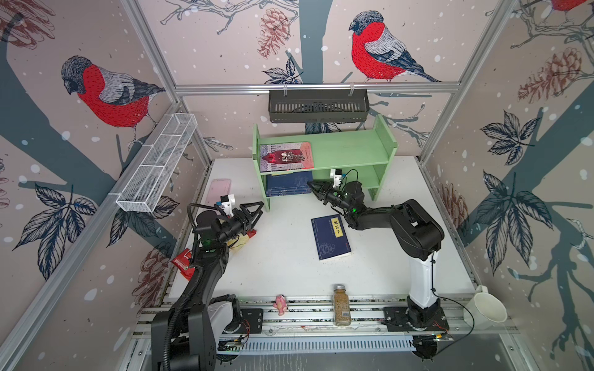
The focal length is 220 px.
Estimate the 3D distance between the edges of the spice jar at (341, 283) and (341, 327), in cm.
12.9
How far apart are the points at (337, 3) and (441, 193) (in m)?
0.939
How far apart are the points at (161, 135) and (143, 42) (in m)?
0.325
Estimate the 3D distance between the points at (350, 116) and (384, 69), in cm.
23.2
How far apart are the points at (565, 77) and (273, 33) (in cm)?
85.0
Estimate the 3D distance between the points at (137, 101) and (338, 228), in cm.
88.1
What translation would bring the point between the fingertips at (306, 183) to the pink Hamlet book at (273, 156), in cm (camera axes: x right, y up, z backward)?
-12.4, 10.1, 5.5
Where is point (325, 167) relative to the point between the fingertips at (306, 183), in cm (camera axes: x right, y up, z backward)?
6.7, 6.1, 7.9
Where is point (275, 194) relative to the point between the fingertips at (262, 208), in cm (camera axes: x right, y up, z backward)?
3.1, 3.9, -11.8
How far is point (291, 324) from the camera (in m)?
0.741
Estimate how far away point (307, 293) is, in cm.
79.8
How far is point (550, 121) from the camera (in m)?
0.596
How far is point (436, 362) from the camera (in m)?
0.679
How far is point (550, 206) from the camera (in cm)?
60.3
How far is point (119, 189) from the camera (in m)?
0.652
